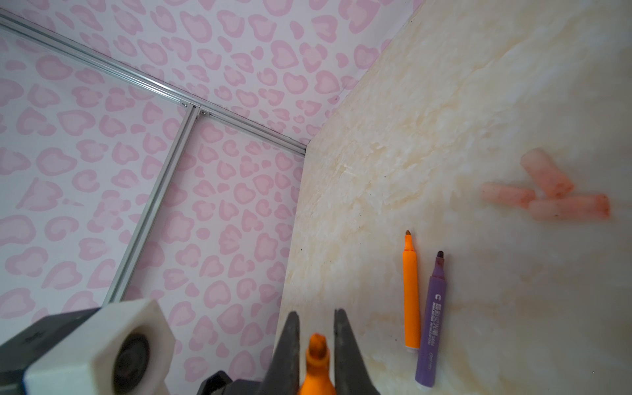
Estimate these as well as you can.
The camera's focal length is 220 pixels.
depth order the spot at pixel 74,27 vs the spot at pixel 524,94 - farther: The spot at pixel 74,27
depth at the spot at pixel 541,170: 17 cm
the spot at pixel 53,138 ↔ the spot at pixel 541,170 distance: 95 cm
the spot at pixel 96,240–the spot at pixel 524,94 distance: 84 cm
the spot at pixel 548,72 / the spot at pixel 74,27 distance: 98 cm
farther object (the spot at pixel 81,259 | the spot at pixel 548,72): The spot at pixel 81,259
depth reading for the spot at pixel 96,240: 56 cm
